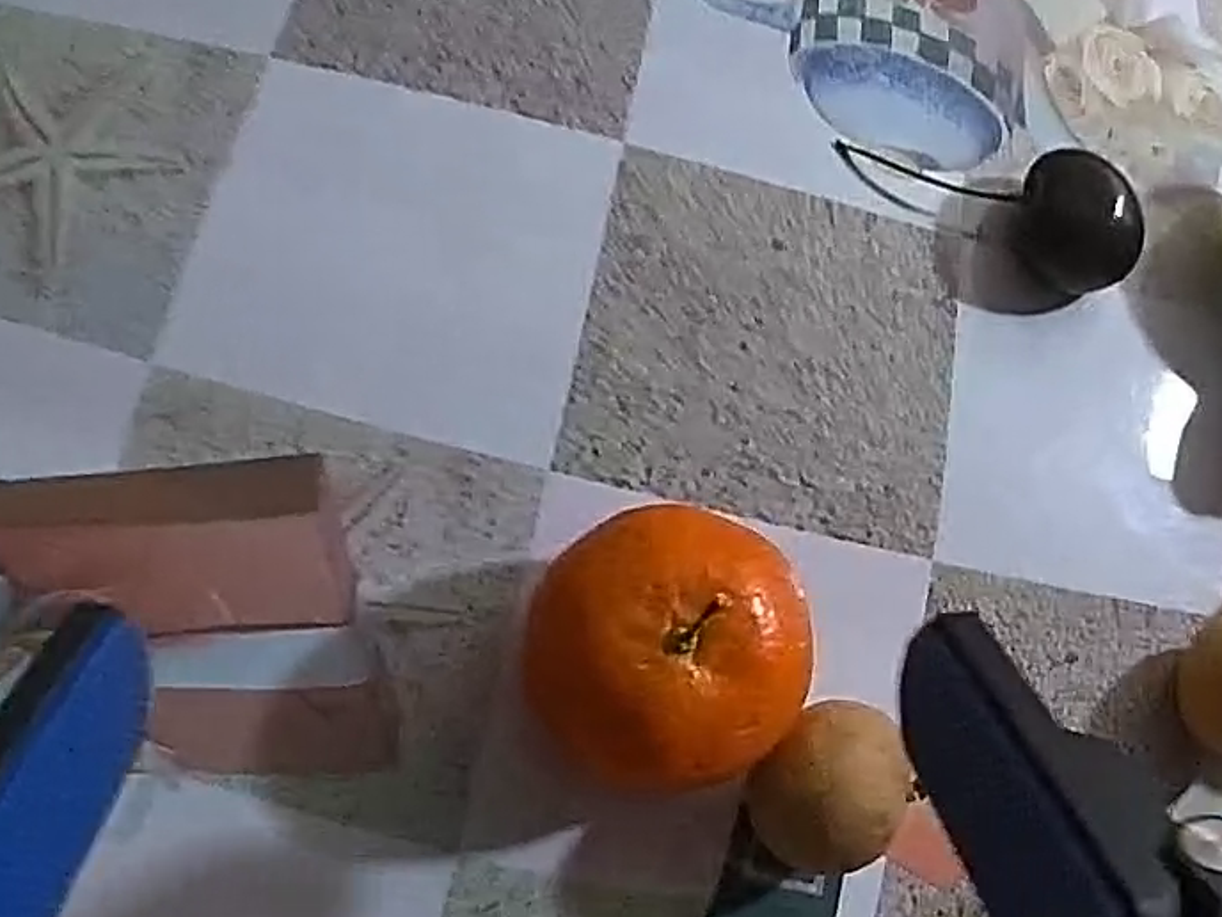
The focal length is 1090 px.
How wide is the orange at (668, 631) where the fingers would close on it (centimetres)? 4cm, roughly.
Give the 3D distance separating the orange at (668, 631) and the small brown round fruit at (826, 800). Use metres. They're about 0.03m apart.
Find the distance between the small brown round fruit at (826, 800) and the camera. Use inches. Its depth is about 5in.
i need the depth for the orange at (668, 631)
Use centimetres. 13cm or so.
